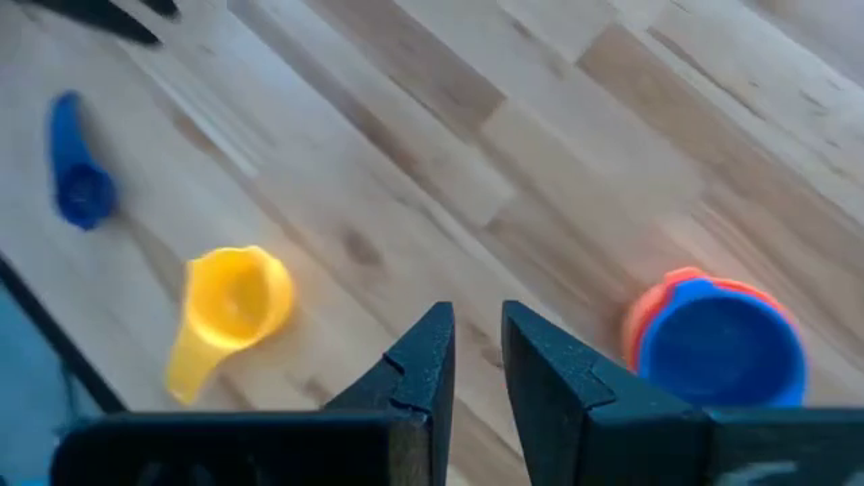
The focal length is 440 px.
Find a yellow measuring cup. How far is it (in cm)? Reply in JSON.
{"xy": [238, 303], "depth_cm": 34.1}
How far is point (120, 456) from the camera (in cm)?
3.5
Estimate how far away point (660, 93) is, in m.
0.284
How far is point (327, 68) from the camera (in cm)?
33.7
